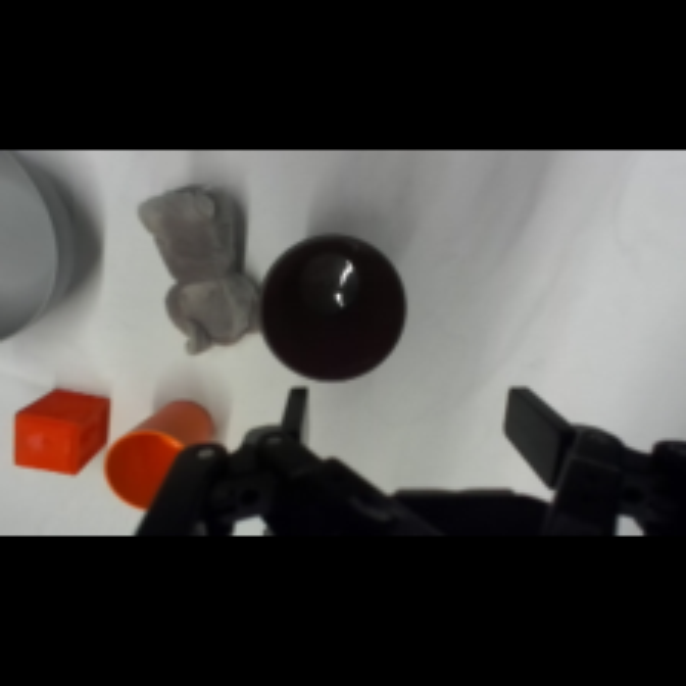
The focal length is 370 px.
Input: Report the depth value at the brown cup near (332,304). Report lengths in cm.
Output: 36.1
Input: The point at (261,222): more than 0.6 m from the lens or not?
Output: no
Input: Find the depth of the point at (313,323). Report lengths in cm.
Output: 34.0
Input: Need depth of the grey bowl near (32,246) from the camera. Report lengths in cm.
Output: 33.3
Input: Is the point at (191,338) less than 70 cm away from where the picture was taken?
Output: yes
